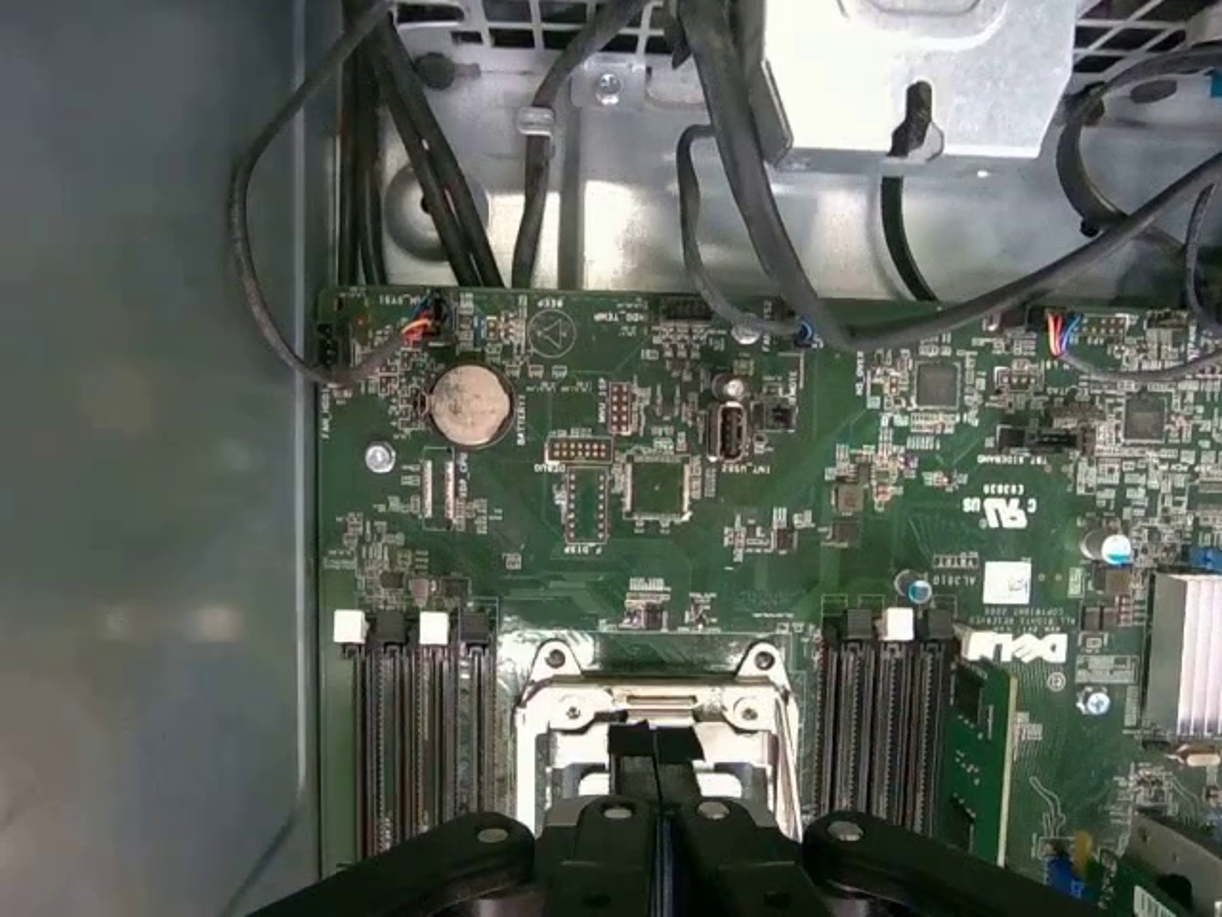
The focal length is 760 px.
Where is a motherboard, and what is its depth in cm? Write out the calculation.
Location: (892, 564)
Edge pixels: (319, 575), (1208, 605)
Span in pixels = sqrt((1208 - 319)^2 + (605 - 575)^2) = 890 px
True span: about 23.4 cm
Depth = focal length * true span / span in pixels = 760 * 23.4 / 890 = 20.0 cm
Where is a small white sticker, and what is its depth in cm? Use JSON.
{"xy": [1007, 577], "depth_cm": 20.6}
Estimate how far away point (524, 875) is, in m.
0.104
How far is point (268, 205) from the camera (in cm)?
16.8
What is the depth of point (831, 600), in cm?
20.5
